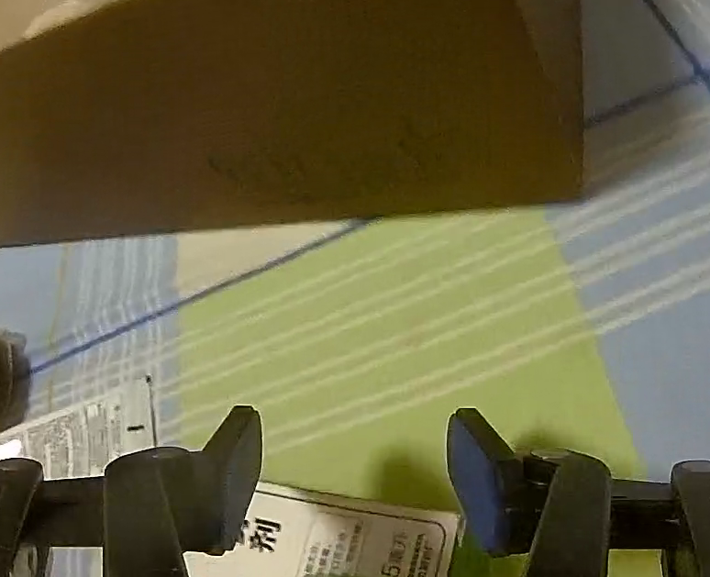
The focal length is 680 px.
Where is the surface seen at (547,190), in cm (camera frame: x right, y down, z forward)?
(6.1, -3.1, 21.1)

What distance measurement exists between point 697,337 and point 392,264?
10.5cm

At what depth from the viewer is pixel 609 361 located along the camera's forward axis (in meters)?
0.185

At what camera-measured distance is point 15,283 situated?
1.113 feet

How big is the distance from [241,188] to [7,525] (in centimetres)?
18.7

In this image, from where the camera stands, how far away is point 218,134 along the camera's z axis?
21.7cm

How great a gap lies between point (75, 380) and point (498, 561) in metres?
0.198

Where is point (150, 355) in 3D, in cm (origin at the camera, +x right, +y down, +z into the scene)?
(-8.2, 2.7, 26.8)

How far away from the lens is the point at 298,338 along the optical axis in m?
0.239

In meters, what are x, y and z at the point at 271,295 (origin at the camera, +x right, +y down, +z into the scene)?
(-0.031, 0.003, 0.254)

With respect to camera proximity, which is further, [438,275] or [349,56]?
[438,275]

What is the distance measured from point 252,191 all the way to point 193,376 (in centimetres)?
7.3

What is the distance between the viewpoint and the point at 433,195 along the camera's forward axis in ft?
0.741

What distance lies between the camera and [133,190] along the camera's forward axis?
0.866 ft

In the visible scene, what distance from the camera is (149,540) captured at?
0.242 ft

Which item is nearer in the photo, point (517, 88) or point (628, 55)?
point (517, 88)

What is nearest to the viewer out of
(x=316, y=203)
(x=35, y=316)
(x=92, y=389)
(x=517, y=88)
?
(x=517, y=88)

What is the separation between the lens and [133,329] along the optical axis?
0.280 m

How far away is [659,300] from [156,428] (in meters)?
0.181

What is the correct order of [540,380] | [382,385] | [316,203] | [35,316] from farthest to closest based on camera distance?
1. [35,316]
2. [316,203]
3. [382,385]
4. [540,380]

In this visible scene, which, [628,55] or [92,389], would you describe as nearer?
[628,55]

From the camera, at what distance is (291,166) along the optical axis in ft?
0.745
